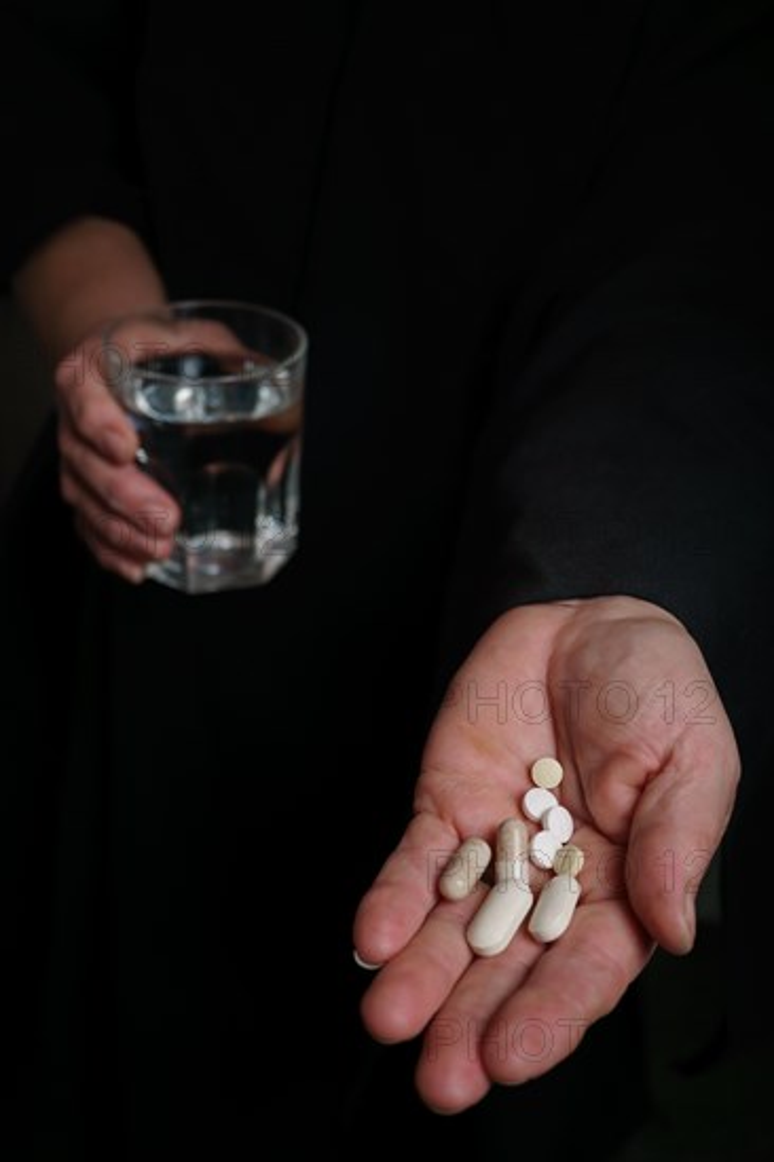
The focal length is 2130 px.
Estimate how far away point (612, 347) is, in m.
0.676
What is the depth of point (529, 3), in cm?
70.7
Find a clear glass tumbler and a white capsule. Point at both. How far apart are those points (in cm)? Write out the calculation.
Clear glass tumbler: pixel (216, 432), depth ≈ 71.3 cm
White capsule: pixel (500, 917), depth ≈ 55.0 cm
Difference across the image ≈ 16.2 cm
Depth difference = 71.3 − 55.0 = 16.3 cm
Straight-line distance = √(difference across the image² + depth difference²) = √(16.2² + 16.3²) = 23.0 cm
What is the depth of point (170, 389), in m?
0.699
